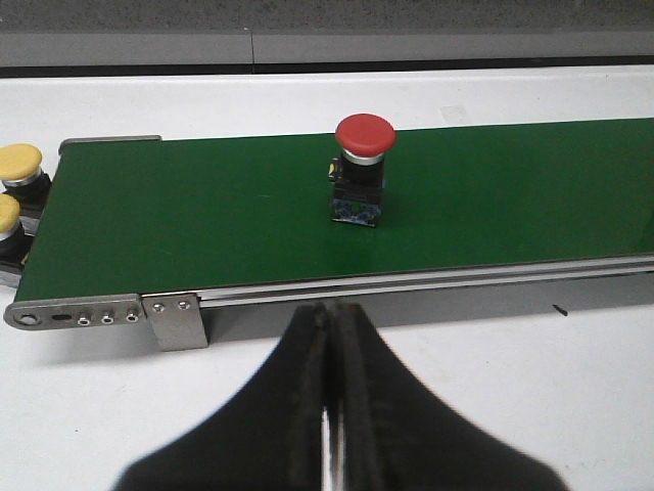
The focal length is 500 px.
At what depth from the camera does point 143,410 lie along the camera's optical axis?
0.340m

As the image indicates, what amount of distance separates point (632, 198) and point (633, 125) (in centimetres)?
10.4

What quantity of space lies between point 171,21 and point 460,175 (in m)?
0.363

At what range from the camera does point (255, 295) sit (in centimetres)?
33.1

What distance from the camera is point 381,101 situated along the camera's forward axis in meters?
0.588

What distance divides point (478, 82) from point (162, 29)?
0.375m

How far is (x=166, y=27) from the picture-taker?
0.557 metres

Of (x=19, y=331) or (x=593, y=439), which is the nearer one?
(x=593, y=439)

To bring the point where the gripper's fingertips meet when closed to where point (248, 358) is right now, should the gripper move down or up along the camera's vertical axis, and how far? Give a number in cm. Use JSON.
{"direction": "down", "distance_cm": 6.5}

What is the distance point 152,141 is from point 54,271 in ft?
0.440

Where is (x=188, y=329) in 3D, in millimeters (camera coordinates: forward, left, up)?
(349, 96, -73)

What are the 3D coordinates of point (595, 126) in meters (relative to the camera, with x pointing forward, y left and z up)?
(0.459, -0.241, 0.089)

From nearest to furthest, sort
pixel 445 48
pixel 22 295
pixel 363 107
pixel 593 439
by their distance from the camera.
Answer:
1. pixel 22 295
2. pixel 593 439
3. pixel 363 107
4. pixel 445 48

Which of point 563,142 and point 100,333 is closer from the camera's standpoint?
point 100,333

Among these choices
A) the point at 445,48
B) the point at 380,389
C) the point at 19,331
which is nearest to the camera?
the point at 380,389

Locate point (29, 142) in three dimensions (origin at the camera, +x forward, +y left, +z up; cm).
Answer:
(50.4, 29.6, 8.1)

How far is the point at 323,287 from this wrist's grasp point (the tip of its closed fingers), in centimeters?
21.8

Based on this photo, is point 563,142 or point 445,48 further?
point 445,48

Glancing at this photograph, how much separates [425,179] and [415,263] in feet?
0.282

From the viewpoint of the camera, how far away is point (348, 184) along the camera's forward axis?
0.339m

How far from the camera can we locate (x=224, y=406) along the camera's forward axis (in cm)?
7.0

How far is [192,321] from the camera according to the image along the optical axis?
342 mm

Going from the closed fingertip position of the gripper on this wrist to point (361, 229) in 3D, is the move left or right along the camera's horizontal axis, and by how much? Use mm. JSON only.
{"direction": "right", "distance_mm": 24}

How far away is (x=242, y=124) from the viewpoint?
544 millimetres

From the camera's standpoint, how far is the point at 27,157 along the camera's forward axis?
1.259 feet

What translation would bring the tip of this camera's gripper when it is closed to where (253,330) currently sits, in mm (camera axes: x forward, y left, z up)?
(268, 56, -48)

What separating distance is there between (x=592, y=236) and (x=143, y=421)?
33.7 cm
